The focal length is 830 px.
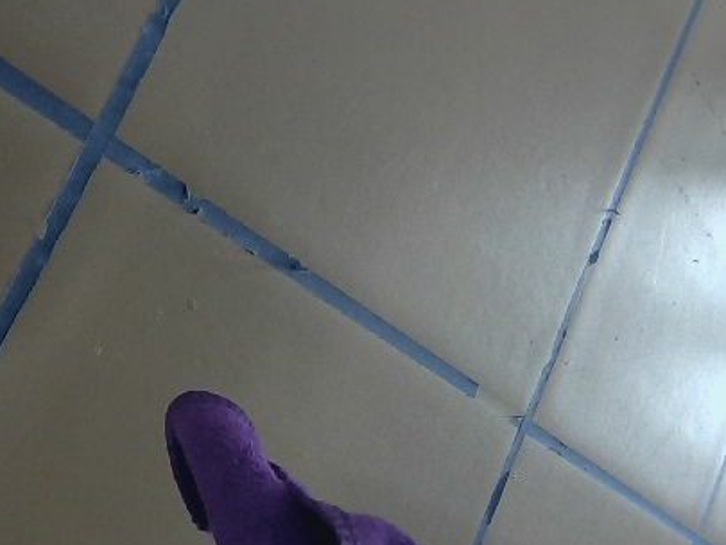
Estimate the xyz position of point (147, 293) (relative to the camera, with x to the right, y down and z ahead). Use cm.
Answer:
(-9.5, 0.9, 36.3)

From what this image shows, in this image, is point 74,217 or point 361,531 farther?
point 74,217

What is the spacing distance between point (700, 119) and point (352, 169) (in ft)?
1.38

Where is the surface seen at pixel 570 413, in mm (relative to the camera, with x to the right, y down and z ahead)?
(159, 109, 661)

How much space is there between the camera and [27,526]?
0.34m

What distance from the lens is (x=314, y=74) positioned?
0.41 meters

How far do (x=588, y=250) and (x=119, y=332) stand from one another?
39.6 centimetres

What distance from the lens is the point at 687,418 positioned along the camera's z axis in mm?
830

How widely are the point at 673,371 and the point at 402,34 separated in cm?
47.5

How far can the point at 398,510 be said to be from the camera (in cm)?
52.2

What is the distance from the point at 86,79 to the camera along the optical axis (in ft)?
1.07

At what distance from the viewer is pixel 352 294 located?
460 millimetres

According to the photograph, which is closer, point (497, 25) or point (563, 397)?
point (497, 25)

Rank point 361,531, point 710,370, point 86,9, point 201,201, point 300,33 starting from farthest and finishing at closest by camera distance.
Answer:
point 710,370 > point 300,33 > point 201,201 > point 86,9 > point 361,531

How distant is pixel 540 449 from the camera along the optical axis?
636 millimetres

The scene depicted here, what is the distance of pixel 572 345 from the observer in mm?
645

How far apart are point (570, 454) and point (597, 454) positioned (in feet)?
0.15

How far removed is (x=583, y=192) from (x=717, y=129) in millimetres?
225

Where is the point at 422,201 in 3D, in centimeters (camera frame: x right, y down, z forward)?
(3.4, -4.1, 49.0)

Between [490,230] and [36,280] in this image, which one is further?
[490,230]

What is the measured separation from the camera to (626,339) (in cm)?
70.8

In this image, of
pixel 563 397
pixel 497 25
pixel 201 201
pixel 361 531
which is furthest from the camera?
pixel 563 397

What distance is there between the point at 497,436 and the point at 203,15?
0.36 m
